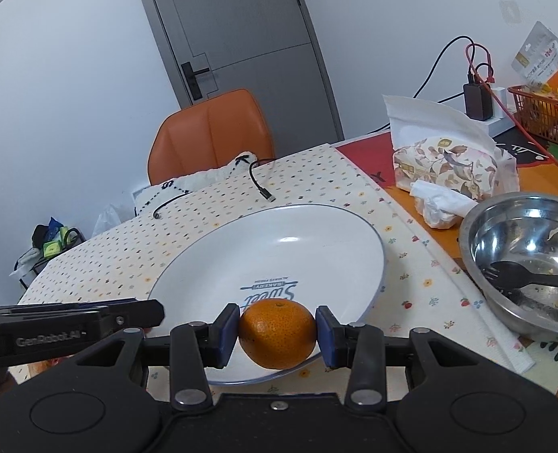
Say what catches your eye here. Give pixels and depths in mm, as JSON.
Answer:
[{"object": "tissue pack", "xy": [447, 167], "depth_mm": 278}, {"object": "steel bowl", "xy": [534, 273], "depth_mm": 168}, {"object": "orange mandarin", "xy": [277, 334], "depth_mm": 120}]

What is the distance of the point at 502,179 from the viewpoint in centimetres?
24.4

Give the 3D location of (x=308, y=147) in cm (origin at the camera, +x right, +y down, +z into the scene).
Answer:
(19.0, -50.8, 186.8)

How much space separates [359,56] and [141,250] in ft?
4.154

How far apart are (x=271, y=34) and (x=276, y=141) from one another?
681 mm

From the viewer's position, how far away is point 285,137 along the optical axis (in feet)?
5.950

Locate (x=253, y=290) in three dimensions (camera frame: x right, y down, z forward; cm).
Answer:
(-2.4, 6.0, 27.5)

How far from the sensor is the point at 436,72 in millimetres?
769

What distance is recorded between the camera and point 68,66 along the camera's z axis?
1301 mm

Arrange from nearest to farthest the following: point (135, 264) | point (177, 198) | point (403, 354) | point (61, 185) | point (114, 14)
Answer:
1. point (403, 354)
2. point (135, 264)
3. point (177, 198)
4. point (114, 14)
5. point (61, 185)

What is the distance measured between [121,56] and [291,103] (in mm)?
1086

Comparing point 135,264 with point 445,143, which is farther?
point 135,264

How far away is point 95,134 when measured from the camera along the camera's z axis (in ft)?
5.063

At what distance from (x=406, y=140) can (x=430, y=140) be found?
0.103 ft

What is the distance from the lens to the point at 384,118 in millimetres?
1241

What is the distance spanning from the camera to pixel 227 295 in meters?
0.280

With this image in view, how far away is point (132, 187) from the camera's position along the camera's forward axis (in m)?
1.746

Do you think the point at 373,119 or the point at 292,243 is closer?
the point at 292,243
